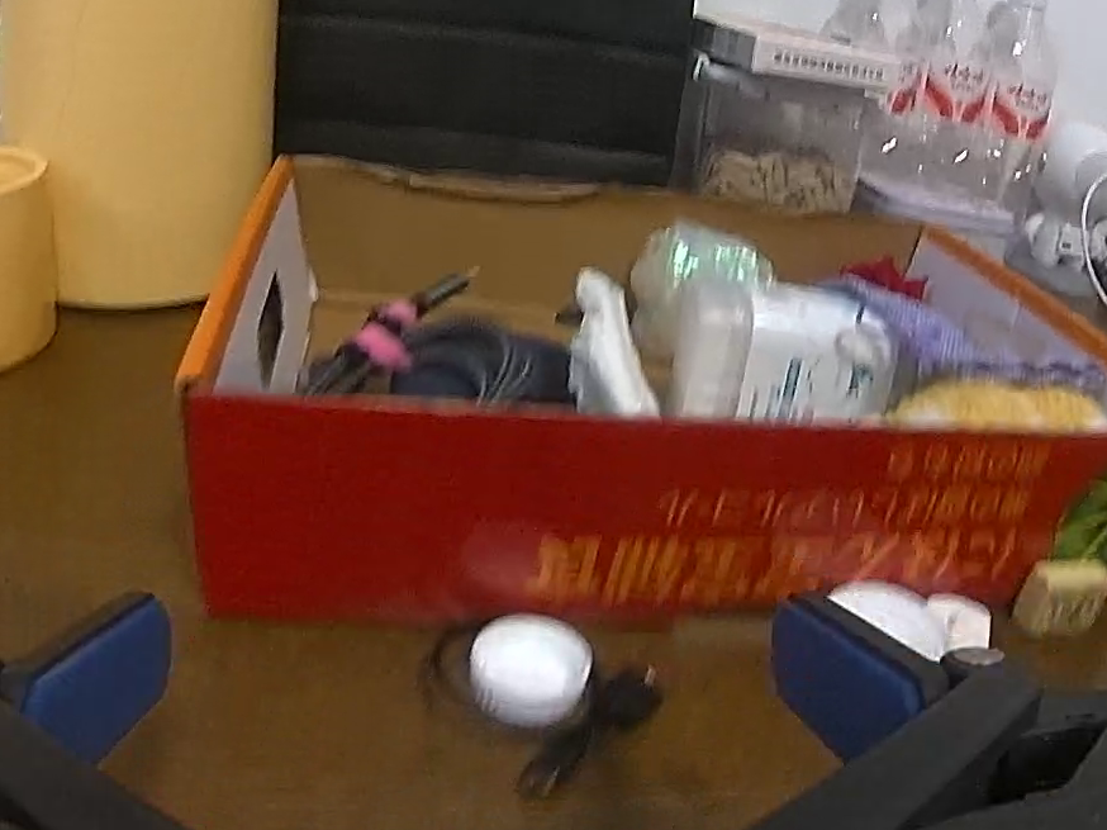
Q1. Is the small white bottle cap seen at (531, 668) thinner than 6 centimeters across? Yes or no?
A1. Yes

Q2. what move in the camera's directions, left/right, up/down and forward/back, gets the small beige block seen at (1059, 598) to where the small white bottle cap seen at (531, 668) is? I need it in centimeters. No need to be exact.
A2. 17 centimeters left, then 0 centimeters down, then 3 centimeters back

